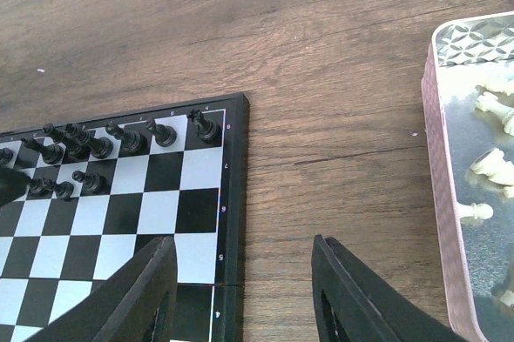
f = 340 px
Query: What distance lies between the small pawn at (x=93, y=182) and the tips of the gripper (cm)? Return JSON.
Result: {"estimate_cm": 21.9}
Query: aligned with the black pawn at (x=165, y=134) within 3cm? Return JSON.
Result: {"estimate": false}
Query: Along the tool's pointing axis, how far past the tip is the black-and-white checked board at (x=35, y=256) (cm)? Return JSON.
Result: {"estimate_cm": 13.2}
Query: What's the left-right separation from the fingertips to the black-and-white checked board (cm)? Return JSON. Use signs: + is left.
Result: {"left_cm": 16.7}
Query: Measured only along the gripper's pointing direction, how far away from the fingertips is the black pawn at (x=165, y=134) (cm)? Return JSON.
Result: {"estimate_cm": 16.8}
